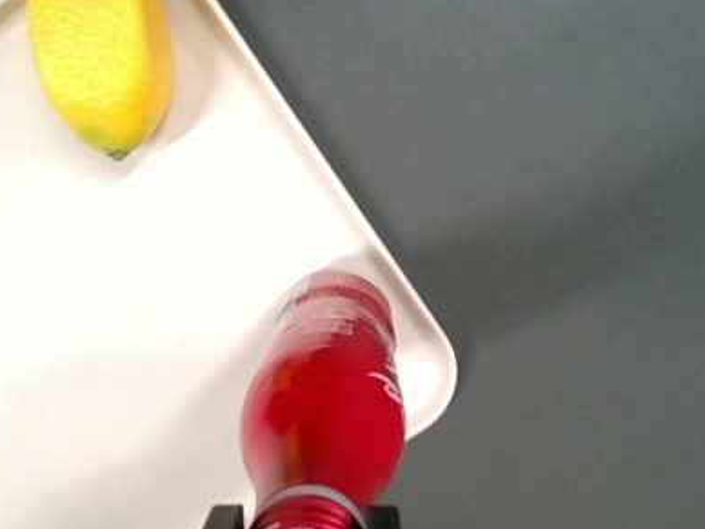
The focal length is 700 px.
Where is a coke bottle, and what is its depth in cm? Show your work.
Pixel: (324, 404)
Opposite edges: (244, 457), (398, 457)
Size in the image = 398 − 244 = 154 px
Physical size ≈ 4.1 cm
Depth = focal length × physical size / size in the image = 700 × 4.1 / 154 = 18.6 cm
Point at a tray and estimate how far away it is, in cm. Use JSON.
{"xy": [9, 326], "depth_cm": 33.3}
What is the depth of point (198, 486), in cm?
35.3
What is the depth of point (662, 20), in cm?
29.0
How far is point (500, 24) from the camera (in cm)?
29.1
